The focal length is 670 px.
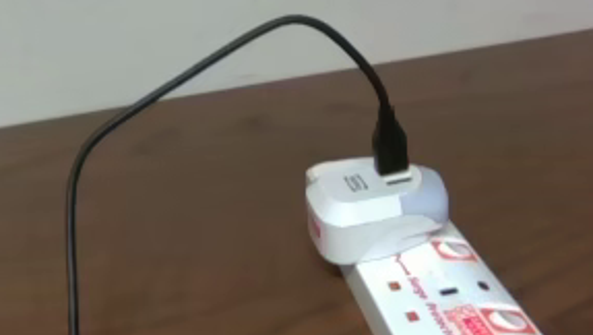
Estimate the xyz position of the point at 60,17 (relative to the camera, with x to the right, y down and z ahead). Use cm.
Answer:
(-20.1, -12.9, 55.4)

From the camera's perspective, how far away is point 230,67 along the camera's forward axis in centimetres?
61.6

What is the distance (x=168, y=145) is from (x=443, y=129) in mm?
207

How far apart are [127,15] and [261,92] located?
13.6 centimetres

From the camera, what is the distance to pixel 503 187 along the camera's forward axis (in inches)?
17.55

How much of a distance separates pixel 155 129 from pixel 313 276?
23.7 cm

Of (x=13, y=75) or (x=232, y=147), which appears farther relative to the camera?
(x=13, y=75)

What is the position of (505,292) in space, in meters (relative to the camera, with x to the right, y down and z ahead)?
(0.094, 0.058, 0.326)

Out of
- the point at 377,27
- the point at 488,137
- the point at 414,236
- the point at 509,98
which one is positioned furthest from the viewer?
the point at 377,27

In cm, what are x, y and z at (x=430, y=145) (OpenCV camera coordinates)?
(9.2, -1.5, 49.4)

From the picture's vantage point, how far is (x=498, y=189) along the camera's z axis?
0.44m

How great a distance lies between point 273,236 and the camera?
409mm

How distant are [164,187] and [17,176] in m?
0.13

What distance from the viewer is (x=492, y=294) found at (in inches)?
12.64

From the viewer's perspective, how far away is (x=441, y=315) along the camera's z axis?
0.31 metres

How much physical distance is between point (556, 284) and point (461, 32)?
0.34 meters

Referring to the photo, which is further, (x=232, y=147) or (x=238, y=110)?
(x=238, y=110)

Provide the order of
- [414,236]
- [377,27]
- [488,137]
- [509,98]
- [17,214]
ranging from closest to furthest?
[414,236]
[17,214]
[488,137]
[509,98]
[377,27]

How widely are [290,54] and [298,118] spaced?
10.0cm

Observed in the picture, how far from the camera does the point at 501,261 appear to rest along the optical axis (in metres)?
0.38

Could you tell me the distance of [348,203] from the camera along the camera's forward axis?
34.1 cm

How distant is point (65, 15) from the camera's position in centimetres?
55.4

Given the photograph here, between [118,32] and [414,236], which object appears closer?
[414,236]
